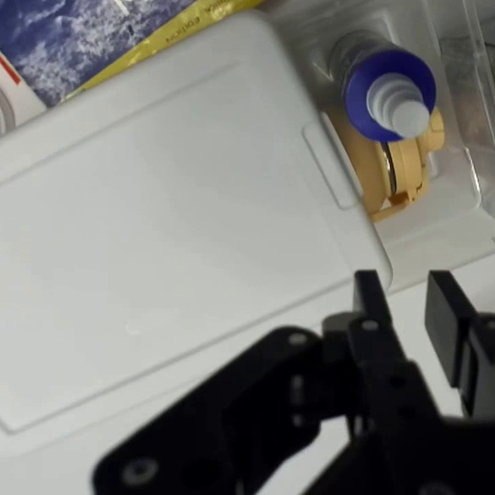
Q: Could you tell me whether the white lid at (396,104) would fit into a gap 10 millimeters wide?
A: no
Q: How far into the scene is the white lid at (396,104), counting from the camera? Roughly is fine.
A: 243 millimeters
